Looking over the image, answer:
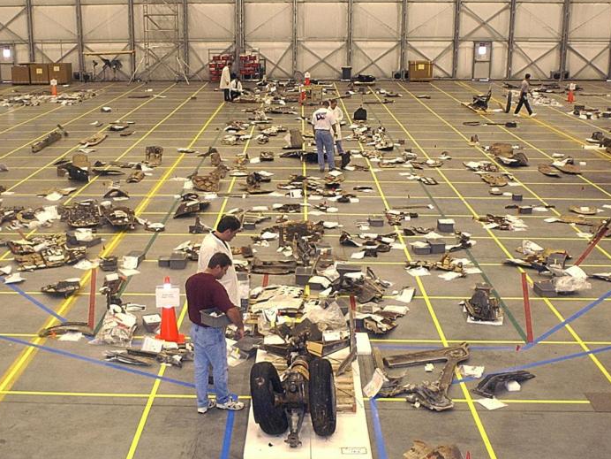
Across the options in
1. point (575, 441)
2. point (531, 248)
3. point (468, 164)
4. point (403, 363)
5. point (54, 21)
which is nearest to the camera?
point (575, 441)

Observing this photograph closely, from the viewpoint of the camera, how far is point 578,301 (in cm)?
1286

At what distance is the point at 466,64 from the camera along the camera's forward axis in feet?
147

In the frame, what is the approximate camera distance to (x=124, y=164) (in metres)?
23.1

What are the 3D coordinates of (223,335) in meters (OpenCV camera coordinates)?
(-0.93, 1.21, 8.89)

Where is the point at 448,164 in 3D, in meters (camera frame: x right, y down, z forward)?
(4.21, -1.92, 23.47)

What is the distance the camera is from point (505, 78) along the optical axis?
147 ft

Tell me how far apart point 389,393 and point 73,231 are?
906 cm

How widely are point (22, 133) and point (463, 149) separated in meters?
15.9

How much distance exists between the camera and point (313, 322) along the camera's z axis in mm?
11171

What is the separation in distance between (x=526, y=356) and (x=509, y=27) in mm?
36340

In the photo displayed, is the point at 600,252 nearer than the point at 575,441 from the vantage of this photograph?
No

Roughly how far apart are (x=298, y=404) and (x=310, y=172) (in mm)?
14300

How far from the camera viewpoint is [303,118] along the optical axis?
31660 mm

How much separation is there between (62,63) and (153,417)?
1525 inches

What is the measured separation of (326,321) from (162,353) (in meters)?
2.39

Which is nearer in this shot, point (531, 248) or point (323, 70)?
point (531, 248)

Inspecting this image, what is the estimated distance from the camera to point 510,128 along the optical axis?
29471mm

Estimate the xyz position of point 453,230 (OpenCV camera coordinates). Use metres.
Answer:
(3.09, 0.02, 16.65)

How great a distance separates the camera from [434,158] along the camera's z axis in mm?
24127

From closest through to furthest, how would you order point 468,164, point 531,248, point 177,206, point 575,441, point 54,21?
point 575,441
point 531,248
point 177,206
point 468,164
point 54,21

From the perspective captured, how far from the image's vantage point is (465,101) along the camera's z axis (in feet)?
122

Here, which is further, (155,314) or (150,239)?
(150,239)
